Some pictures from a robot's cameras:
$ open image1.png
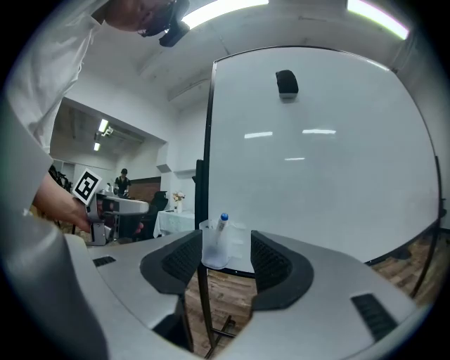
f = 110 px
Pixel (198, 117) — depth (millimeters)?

It's roughly 2102 millimetres from the lens.

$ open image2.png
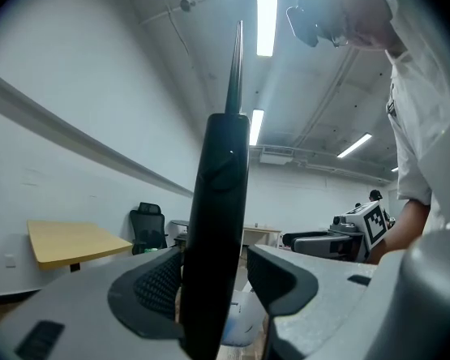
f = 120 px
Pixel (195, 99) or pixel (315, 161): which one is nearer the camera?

Pixel (195, 99), I think.

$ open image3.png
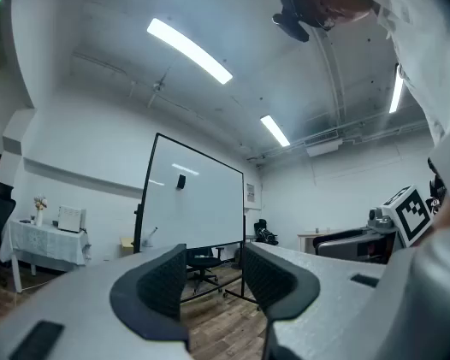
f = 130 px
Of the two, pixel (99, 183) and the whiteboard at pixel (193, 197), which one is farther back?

Pixel (99, 183) is the more distant one.

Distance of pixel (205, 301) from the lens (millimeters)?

I'd estimate 1281 millimetres.

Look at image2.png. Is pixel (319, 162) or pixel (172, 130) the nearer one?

Pixel (172, 130) is in front.

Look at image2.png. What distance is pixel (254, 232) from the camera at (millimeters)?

Around 3799 millimetres.

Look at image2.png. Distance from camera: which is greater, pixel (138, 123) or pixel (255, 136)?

Pixel (255, 136) lies farther out.

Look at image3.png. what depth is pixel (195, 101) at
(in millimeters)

2382 millimetres.

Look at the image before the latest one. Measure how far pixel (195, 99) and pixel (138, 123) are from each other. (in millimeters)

Best guess: 1448 millimetres.

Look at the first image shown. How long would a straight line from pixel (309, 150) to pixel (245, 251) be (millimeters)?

approx 279 millimetres

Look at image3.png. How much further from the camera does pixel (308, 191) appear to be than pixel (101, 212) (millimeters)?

Around 2185 millimetres, I think.

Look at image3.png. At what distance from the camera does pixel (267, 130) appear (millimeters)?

About 3332 millimetres.

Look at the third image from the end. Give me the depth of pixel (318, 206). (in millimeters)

Estimated at 182 millimetres.

